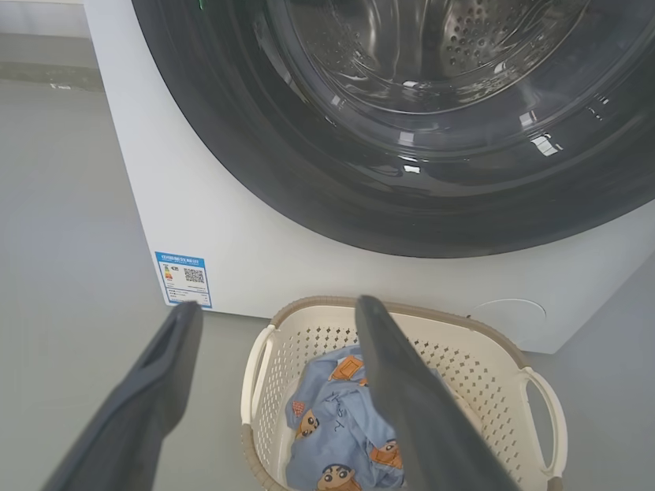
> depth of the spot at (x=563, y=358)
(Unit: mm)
About 608 millimetres
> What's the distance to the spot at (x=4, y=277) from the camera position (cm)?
About 57.1 centimetres
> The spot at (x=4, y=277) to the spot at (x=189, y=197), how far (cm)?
About 41.4 centimetres
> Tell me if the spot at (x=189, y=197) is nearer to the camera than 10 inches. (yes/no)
No
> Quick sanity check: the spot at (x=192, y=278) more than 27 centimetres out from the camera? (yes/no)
Yes
